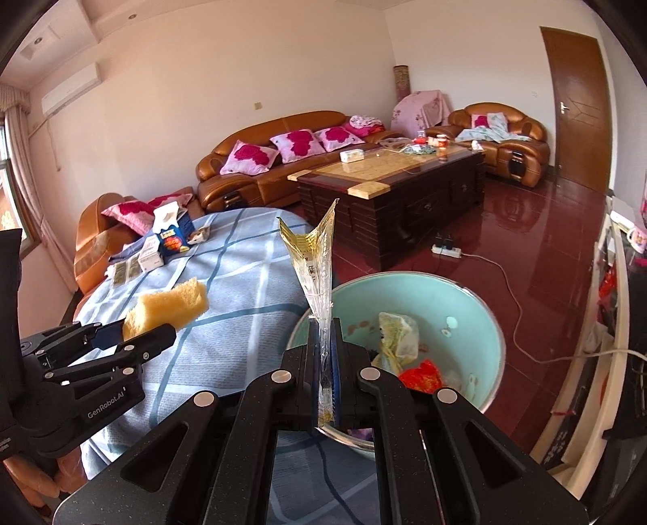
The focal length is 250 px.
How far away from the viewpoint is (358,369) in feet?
0.268

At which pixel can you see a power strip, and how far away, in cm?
(447, 250), 122.1 cm

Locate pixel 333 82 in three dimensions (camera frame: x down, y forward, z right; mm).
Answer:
(-2542, 2807, 191)

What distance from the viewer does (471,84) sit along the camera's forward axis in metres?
2.321

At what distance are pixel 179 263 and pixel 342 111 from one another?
134.19 inches

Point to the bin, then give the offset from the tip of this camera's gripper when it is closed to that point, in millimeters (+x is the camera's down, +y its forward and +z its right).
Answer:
[481, 311], offset (13, 98, 173)

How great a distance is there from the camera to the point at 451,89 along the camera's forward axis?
8.641 feet

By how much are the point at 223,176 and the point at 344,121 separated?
65.53 inches

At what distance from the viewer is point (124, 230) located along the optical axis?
1310 millimetres

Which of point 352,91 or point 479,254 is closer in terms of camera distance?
point 479,254

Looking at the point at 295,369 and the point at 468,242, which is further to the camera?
the point at 468,242

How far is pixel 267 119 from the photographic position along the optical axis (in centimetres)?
262.2

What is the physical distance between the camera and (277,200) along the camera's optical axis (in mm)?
2104

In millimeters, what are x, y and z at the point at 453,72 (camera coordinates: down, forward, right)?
(-2821, 2443, 1949)

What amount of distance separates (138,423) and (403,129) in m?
3.818

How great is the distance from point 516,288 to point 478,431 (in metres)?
1.257

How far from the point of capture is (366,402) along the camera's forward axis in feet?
0.218

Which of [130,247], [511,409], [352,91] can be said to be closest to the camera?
[511,409]

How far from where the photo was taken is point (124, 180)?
202.2 centimetres
